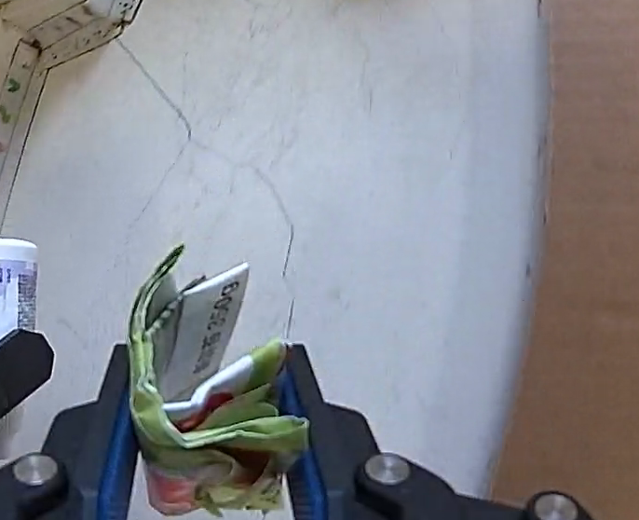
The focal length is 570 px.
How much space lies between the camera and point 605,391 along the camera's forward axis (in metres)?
0.139

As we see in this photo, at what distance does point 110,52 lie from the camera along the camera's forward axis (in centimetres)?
29.4

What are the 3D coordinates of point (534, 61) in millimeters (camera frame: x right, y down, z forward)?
(75, -64, 175)

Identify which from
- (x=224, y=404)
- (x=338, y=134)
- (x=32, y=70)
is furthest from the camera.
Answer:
(x=32, y=70)

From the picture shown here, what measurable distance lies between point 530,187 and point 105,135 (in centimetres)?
21.2

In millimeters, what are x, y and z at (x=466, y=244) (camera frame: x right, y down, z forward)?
(47, -4, 176)

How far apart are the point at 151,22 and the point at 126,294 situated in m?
0.150

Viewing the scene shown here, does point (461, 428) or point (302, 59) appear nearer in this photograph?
point (461, 428)

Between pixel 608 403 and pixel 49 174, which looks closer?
pixel 608 403

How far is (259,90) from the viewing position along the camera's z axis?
9.12 inches

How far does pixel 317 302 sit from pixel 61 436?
0.387 ft

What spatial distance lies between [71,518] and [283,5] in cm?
22.4

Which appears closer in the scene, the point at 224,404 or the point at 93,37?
the point at 224,404

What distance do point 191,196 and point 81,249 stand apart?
0.241 feet

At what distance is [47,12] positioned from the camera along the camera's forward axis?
0.956ft

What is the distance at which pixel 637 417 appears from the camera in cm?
13.3

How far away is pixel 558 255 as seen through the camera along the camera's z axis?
15.3 centimetres

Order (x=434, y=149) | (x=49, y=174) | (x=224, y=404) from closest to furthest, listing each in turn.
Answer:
1. (x=224, y=404)
2. (x=434, y=149)
3. (x=49, y=174)

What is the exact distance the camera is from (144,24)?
0.931ft

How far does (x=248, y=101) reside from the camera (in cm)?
23.4

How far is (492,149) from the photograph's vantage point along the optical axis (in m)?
0.178

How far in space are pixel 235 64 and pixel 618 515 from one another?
227 millimetres

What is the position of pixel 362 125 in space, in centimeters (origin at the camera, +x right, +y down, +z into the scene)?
(1.7, -4.8, 20.4)
